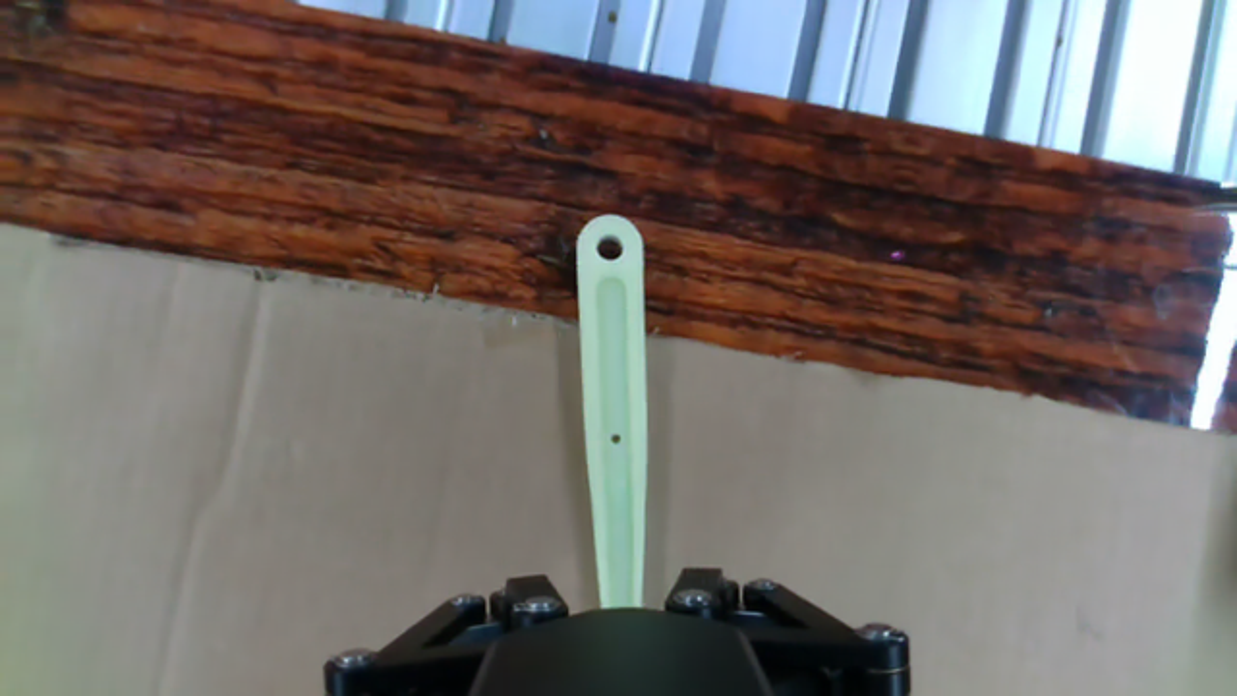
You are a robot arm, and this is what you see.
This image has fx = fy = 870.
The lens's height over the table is 33.1 cm.
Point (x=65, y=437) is 0.0 cm above the table.
